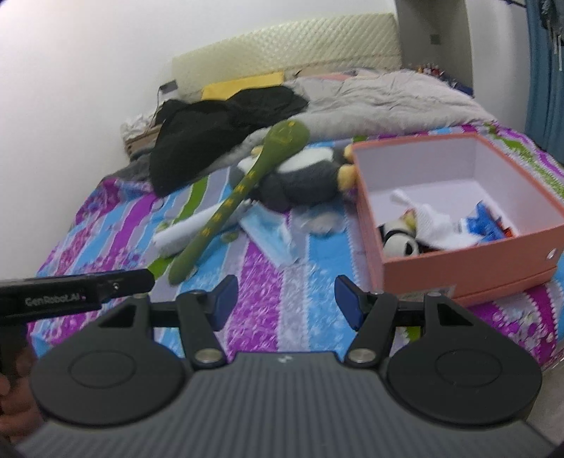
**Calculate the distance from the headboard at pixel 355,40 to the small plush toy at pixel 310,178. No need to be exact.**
176 centimetres

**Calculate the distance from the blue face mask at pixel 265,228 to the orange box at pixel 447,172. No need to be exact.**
43 centimetres

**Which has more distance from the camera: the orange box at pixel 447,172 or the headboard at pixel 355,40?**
the headboard

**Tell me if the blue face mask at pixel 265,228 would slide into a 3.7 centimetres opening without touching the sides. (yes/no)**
no

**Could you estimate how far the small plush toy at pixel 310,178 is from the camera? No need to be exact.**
49 centimetres

